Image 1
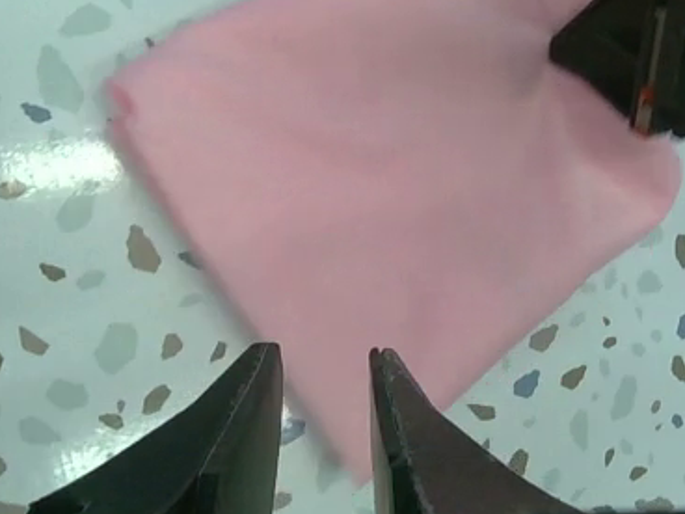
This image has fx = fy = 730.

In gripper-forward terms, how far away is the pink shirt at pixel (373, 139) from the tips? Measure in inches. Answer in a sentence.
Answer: I'd say 6.8 in.
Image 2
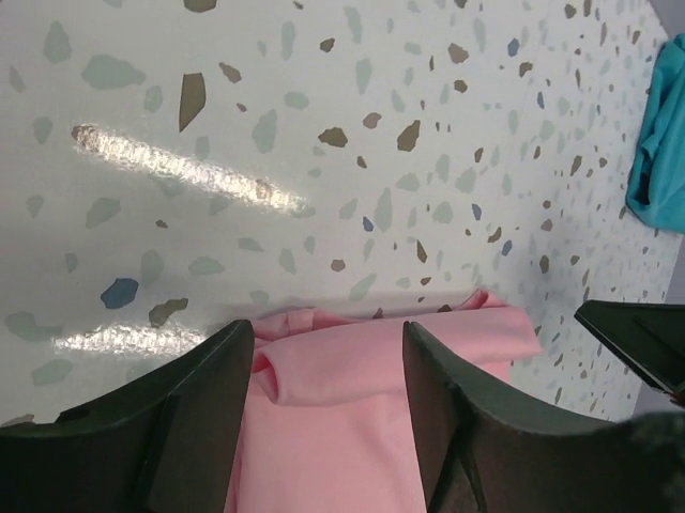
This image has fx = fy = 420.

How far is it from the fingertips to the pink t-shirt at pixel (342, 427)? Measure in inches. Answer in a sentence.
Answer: It measures 4.9 in.
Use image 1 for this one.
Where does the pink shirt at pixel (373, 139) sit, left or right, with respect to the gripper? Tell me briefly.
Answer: Right, that's it.
